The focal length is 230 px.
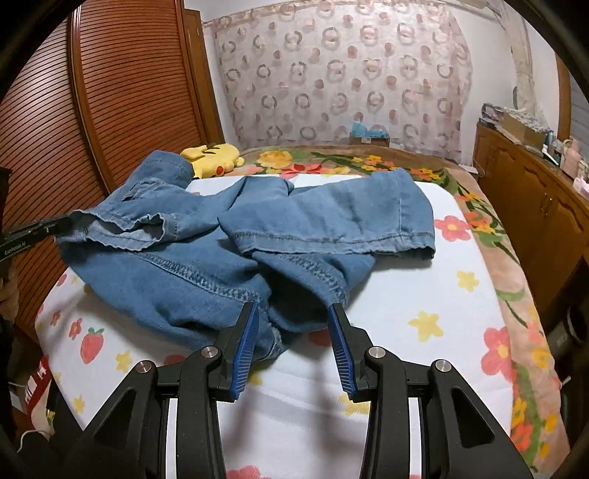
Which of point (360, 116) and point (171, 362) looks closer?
point (171, 362)

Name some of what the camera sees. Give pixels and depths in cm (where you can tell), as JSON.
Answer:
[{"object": "cupboard", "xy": [533, 206]}, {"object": "wooden sliding door", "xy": [121, 92]}, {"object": "bed sheet", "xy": [434, 294], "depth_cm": 18.4}, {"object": "jeans", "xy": [235, 254], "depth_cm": 18.0}]

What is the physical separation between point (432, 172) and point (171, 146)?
1365 millimetres

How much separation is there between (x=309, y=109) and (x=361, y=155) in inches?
36.82

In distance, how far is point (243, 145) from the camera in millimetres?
2122

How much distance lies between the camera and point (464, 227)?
0.793 ft

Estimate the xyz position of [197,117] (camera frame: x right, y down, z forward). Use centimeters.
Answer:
(-55.3, -79.5, 107.5)

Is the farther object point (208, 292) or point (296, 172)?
point (296, 172)

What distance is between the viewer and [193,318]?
142 millimetres

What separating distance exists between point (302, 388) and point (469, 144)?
2.28m

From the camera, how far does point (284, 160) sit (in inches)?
46.24

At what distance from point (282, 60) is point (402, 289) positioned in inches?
83.47

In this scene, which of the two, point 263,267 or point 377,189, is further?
point 377,189

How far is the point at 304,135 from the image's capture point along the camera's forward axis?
188.4cm

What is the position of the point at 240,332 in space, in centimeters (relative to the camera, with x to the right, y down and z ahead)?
(-2.2, 3.3, 9.1)

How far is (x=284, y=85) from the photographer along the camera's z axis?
160.6 cm

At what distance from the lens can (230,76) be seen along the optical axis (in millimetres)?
1624

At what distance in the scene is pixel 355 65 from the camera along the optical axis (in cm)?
134.0
